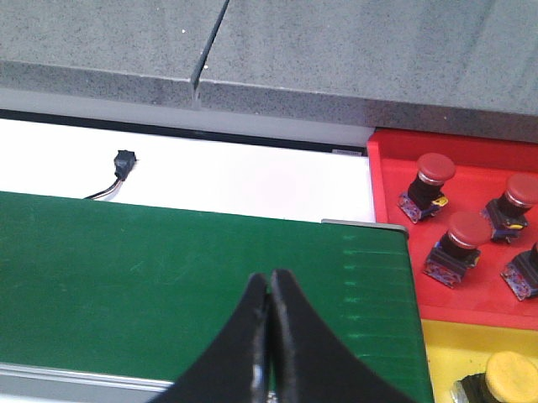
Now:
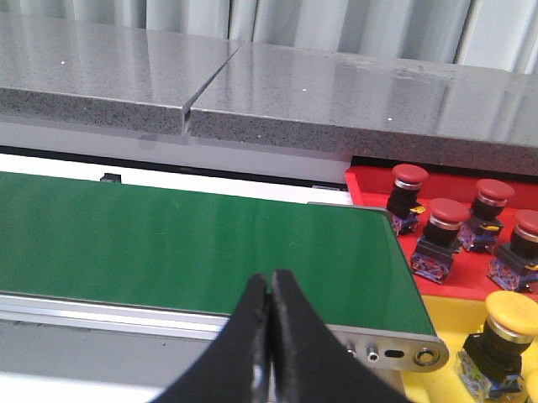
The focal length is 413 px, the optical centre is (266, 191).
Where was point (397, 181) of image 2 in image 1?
[420, 174]
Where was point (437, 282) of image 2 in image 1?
[448, 286]
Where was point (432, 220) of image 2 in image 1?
[450, 236]
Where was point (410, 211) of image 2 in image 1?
[432, 203]
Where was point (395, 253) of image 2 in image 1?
[406, 293]
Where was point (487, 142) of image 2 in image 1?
[529, 114]
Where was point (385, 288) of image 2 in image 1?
[390, 345]
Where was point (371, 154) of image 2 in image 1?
[397, 125]
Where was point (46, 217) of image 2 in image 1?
[66, 261]
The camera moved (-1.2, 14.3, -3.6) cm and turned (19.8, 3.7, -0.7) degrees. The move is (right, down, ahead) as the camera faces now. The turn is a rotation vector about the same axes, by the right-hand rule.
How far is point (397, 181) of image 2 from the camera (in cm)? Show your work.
Same point in image 1: (420, 174)
Lens distortion: small
With the camera's turn undone = (420, 174) rotated by (-19.8, -3.7, 0.7) degrees = (396, 321)
Parallax in y = 321 − 181 = 140 px
Pixels from centre = 321 − 191 = 130 px
Depth = (focal length × move down − pixels from centre × move ahead) ÷ parallax = (413 × 14.3 − 130 × (-3.6)) ÷ 140 = (5905.9 − (-468)) ÷ 140 = 6373.9 ÷ 140 = 45.5 cm
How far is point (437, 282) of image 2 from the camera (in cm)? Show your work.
Same point in image 1: (448, 286)
Lens distortion: small
With the camera's turn undone = (448, 286) rotated by (-19.8, -3.7, 0.7) degrees = (440, 454)
Parallax in y = 454 − 282 = 172 px
Pixels from centre = 454 − 191 = 263 px
Depth = (focal length × move down − pixels from centre × move ahead) ÷ parallax = (413 × 14.3 − 263 × (-3.6)) ÷ 172 = (5905.9 − (-946.8)) ÷ 172 = 6852.7 ÷ 172 = 39.8 cm
